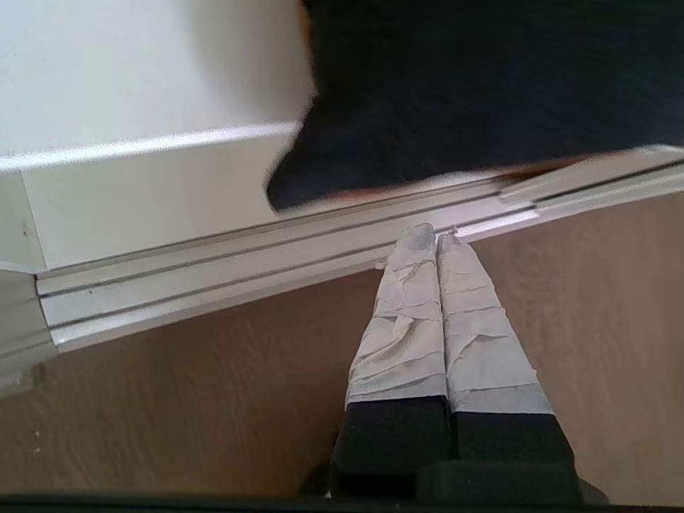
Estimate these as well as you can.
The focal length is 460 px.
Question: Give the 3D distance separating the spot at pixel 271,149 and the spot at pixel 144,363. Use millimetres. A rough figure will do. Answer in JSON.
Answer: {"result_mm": 349}

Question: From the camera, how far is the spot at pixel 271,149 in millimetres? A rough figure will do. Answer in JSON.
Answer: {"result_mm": 672}

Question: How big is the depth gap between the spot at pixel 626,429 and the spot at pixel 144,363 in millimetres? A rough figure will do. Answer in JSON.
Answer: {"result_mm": 325}

